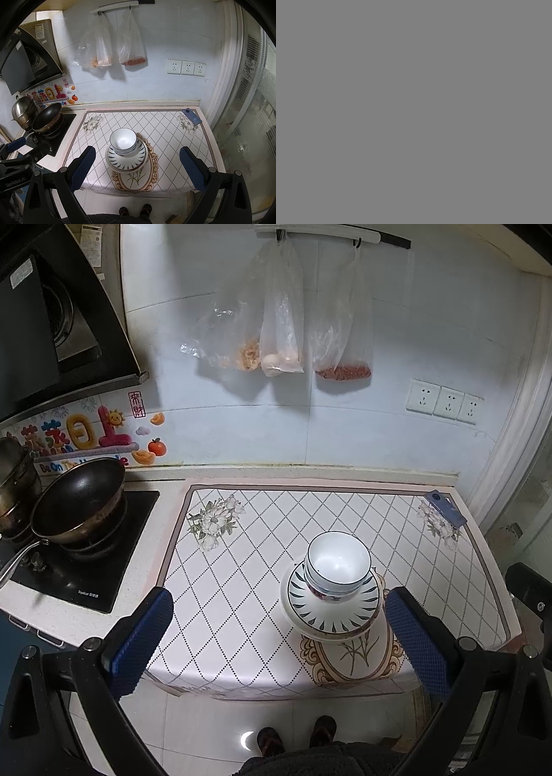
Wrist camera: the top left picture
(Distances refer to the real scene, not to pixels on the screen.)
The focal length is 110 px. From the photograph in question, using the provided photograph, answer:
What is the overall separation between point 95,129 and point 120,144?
259mm

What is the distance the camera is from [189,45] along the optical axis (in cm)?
44.4

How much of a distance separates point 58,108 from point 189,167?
88.2 centimetres

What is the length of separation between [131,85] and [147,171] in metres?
0.512

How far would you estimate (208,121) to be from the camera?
0.653m

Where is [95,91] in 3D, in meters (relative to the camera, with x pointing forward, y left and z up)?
(0.700, 0.294, 0.185)

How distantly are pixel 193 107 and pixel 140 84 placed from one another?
43.2cm

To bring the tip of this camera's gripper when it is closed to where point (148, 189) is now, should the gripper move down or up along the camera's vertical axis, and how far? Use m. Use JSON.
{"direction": "down", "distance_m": 0.267}

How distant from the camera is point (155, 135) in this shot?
0.576 metres

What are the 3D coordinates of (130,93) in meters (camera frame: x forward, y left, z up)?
(0.711, 0.049, 0.158)

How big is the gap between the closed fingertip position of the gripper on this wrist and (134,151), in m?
0.336

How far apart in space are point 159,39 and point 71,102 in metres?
0.809

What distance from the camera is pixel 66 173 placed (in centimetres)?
6.4

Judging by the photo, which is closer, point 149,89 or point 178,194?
point 178,194

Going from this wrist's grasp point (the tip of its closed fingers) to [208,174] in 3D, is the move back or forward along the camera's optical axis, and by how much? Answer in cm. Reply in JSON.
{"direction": "back", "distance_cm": 6.7}

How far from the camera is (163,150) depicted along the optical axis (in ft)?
1.651

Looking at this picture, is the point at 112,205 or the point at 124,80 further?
the point at 112,205

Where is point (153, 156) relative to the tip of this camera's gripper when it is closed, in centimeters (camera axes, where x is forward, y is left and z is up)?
(35.6, -7.7, -15.3)

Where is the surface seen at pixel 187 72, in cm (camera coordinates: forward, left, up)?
(56.5, -30.8, 27.5)

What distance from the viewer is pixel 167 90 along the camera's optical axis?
677mm

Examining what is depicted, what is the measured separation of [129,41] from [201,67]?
1.484ft

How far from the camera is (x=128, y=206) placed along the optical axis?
0.831 meters

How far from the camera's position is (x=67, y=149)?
1.731 feet

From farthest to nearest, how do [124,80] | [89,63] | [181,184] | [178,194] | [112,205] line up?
[112,205], [124,80], [89,63], [178,194], [181,184]

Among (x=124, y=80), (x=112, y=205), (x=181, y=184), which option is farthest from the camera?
(x=112, y=205)

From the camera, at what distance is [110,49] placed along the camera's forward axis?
0.435 metres
